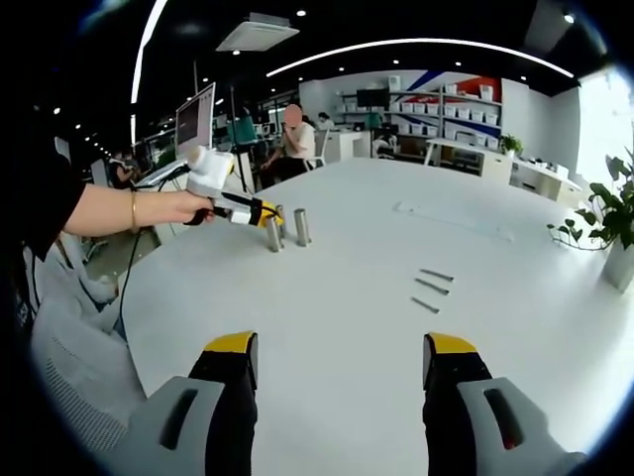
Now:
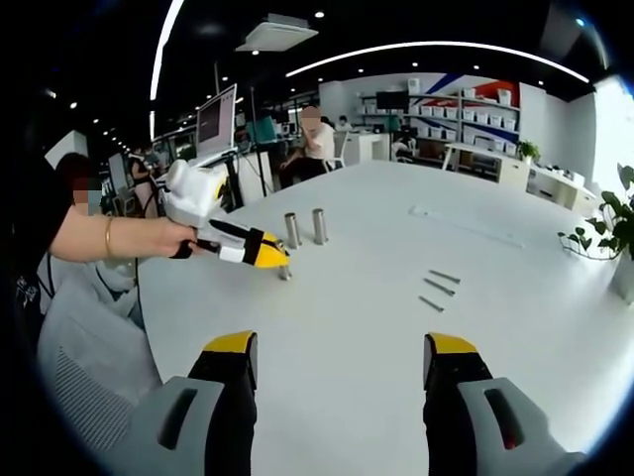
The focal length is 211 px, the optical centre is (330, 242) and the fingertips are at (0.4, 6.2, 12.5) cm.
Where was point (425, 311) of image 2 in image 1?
[418, 312]
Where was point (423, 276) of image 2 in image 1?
[414, 276]
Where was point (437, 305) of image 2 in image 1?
[431, 306]
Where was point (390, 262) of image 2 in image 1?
[379, 261]
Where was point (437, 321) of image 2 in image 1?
[431, 321]
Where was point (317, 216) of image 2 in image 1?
[299, 217]
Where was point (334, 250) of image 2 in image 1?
[320, 250]
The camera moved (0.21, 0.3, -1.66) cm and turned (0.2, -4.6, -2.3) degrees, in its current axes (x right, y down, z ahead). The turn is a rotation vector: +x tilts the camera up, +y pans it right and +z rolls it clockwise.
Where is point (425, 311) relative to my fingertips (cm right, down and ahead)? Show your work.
In image 1: (418, 312)
Lens distortion: too large to triangulate
Depth: about 23.7 cm
Right of the camera: about 12.0 cm
Down from the camera: about 8.7 cm
Offset = (right, down, depth) - fingertips = (12.0, 8.7, 23.7) - (0.4, 6.2, 12.5) = (11.6, 2.5, 11.2) cm
Is that point where the fingertips would close? no
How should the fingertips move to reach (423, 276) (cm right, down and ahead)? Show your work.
In image 1: (414, 276)
Lens distortion: too large to triangulate
Depth: about 29.1 cm
Right of the camera: about 14.0 cm
Down from the camera: about 5.1 cm
Offset = (right, down, depth) - fingertips = (14.0, 5.1, 29.1) - (0.4, 6.2, 12.5) = (13.6, -1.1, 16.6) cm
Is that point where the fingertips would close? no
